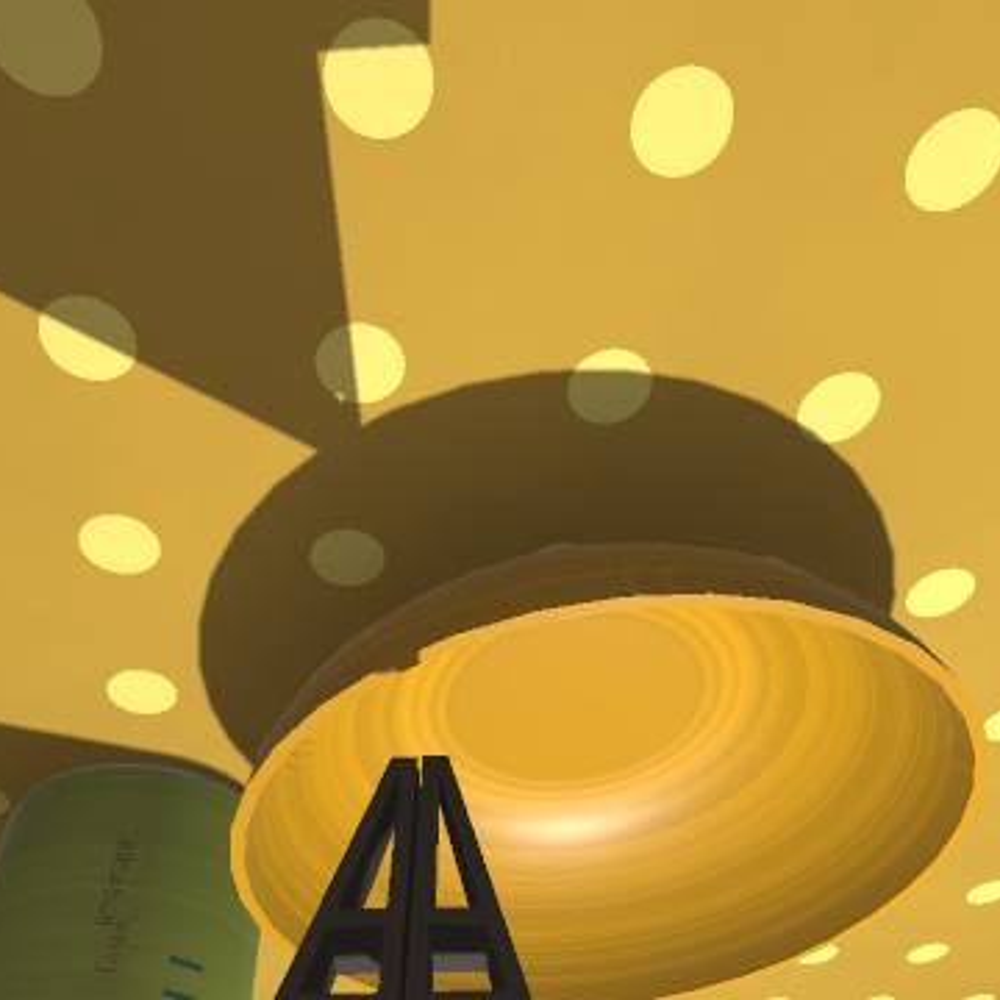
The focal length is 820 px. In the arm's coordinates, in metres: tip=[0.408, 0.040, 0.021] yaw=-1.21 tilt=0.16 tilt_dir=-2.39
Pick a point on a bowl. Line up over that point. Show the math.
Bowl: pixel (631, 765)
Going straight down, the gripper lands at: (417, 622)
Offset right in the image ≈ 0.057 m
Offset up in the image ≈ -0.096 m
Image right, in the arm's axes = (cos(yaw), sin(yaw)) = (cos(-1.21), sin(-1.21)) = (0.353, -0.936)
Image up, in the arm's axes = (-sin(yaw), cos(yaw)) = (0.936, 0.353)
Move = offset right × image right + offset up × image up = 0.057 × (0.353, -0.936) + (-0.096) × (0.936, 0.353) = (-0.070, -0.087) m
Target = tip + move = (0.408, 0.040) + (-0.070, -0.087) = (0.338, -0.047) m
Length of the move = √((-0.070)² + (-0.087)²) = 0.112 m
Lined up to begin with (within 0.02 m)? 0.112 ≥ 0.02, so no
